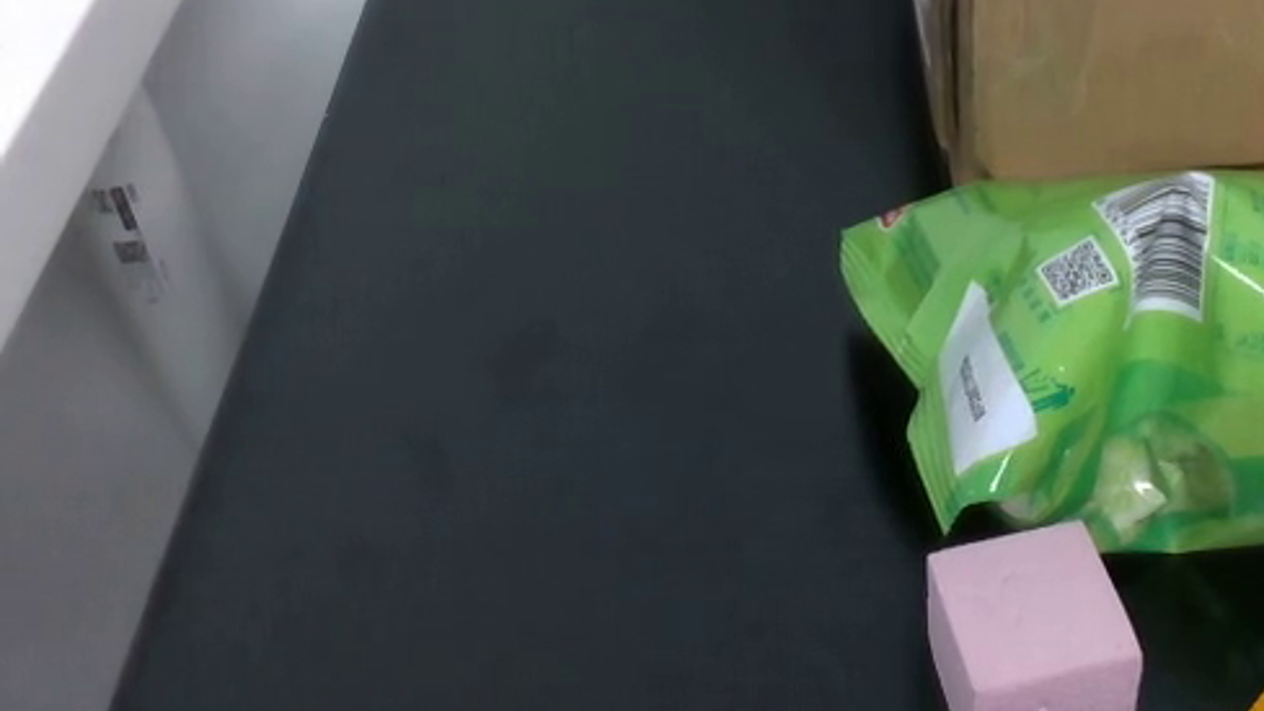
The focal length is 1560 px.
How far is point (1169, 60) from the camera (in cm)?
38.9
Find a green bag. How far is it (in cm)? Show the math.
Location: (1242, 355)
Opposite edges: (1239, 174), (1261, 543)
Span in pixels = √((1261 − 1239)² + (543 − 174)²) = 370 px
Physical span ≈ 8.3 cm
Distance from the camera = focal length × physical span / span in pixels = 1560 × 8.3 / 370 = 35.0 cm
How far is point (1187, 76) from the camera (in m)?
0.392
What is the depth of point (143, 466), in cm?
63.8
